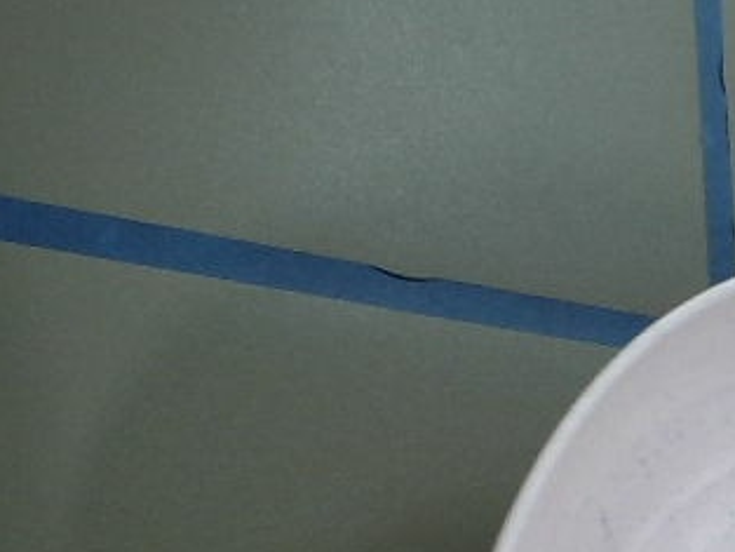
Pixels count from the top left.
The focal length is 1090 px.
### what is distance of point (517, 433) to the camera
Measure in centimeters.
Maybe 26.5 cm.

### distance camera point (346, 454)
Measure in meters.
0.247 m from the camera.

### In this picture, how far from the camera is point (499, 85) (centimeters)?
Estimated at 29.0 cm.

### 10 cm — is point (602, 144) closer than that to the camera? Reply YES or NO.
NO

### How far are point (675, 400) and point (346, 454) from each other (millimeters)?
About 77 mm, straight-line.

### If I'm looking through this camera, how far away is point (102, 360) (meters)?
I'd estimate 0.233 m.

